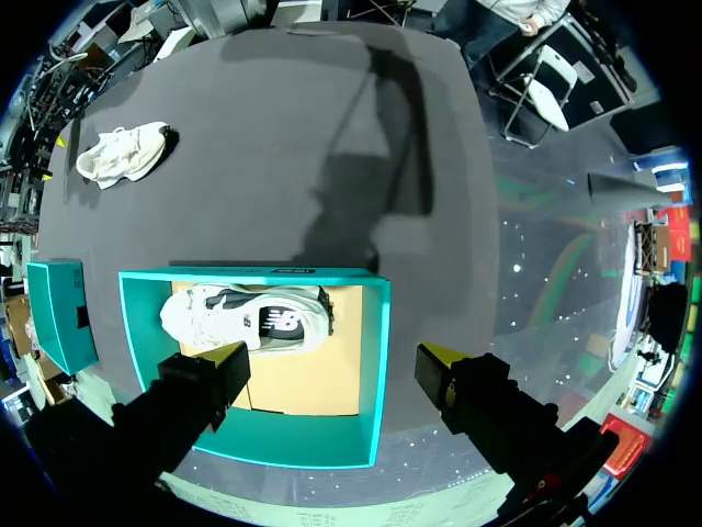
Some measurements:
The spot at x=293, y=93 is how far from the shoebox seen at x=378, y=363 in meters? Reply in plain English. The vector from the shoebox seen at x=378, y=363 to the spot at x=293, y=93 has a length of 0.474 m.
Work out how far the shoebox seen at x=378, y=363 is from the camera's viewpoint. Answer in meters. Reply in plain English. The distance from the camera to the shoebox seen at x=378, y=363 comes out to 0.250 m.
How much is the distance from the spot at x=189, y=133 to the spot at x=173, y=277 in meters? Reply in plain English. The straight-line distance between the spot at x=189, y=133 and the spot at x=173, y=277 is 0.327 m.
Looking at this photo, what's the depth of the spot at x=541, y=278 in meters? Reply in plain English. The picture puts the spot at x=541, y=278 at a depth of 1.223 m.
how far the spot at x=323, y=390 from the spot at x=542, y=265
Answer in meters. Reply in plain English. A straight line from the spot at x=323, y=390 to the spot at x=542, y=265 would be 1.718 m long.
Camera distance of the spot at x=189, y=133 in meters? Reply in plain English. From the lens, the spot at x=189, y=133 is about 0.343 m away.
Compute the depth of the spot at x=513, y=159 in camera coordinates. Answer in meters. Reply in plain English. Seen from the camera, the spot at x=513, y=159 lies at a depth of 1.174 m.
Depth estimate for the spot at x=323, y=390, please. Answer in meters. Reply in plain English. The spot at x=323, y=390 appears at a camera distance of 0.376 m.
